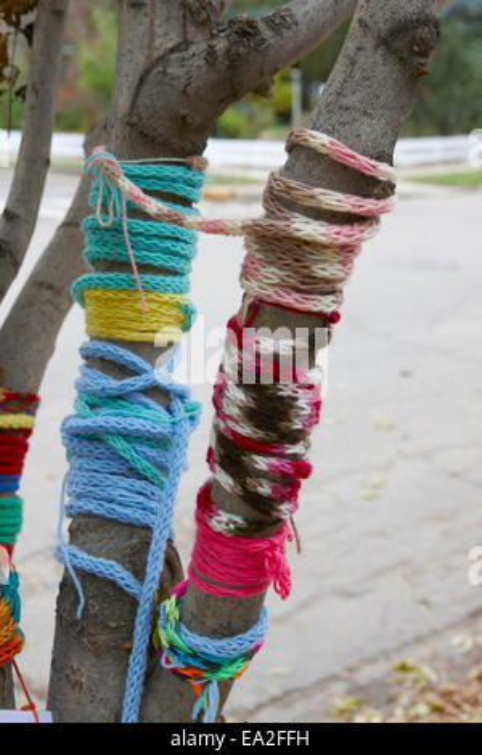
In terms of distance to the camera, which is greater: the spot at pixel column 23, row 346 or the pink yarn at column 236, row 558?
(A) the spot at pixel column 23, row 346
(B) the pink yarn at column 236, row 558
(A) the spot at pixel column 23, row 346

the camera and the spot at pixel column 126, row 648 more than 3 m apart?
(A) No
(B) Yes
(A) No

